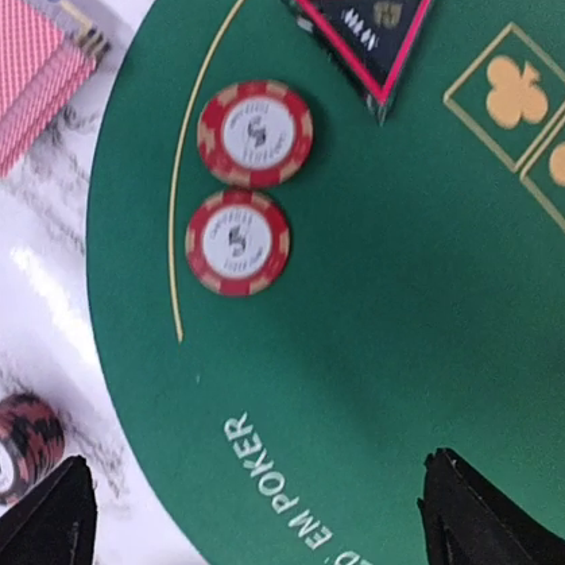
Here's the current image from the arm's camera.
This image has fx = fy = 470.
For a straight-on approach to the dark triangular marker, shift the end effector 44 mm right and 94 mm up.
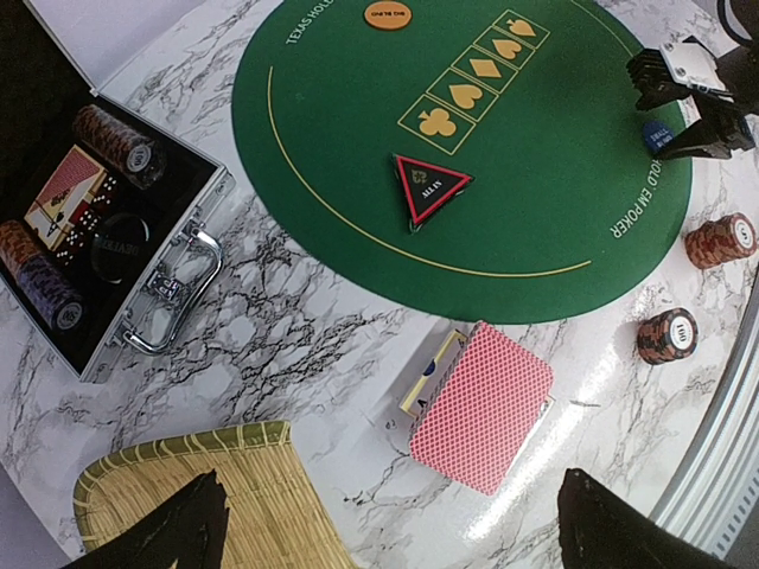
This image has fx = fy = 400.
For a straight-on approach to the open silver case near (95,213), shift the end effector 259 mm left and 32 mm up.
